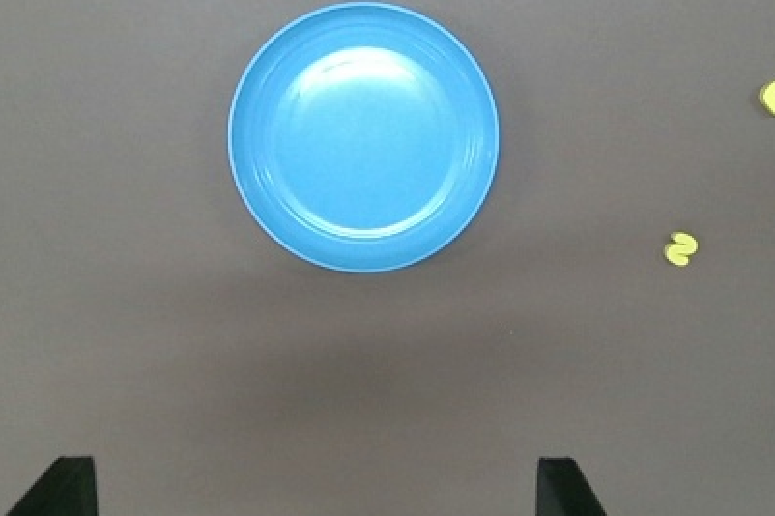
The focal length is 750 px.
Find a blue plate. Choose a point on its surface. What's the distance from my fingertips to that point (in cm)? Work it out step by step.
Where the fingertips would meet: pixel (318, 473), depth ≈ 16.4 cm
Blue plate: pixel (362, 109), depth ≈ 56.0 cm
Forward = object depth - fingertip depth = 56.0 - 16.4 = 39.6 cm
Right of the fingertips ≈ 0.8 cm
Down from the fingertips ≈ -12.3 cm
Straight-line distance = sqrt(forward^2 + right^2 + down^2) = sqrt(39.6^2 + 0.8^2 + (-12.3)^2) = 41.5 cm
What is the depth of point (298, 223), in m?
0.565
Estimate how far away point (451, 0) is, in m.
0.555
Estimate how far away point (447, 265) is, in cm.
58.1
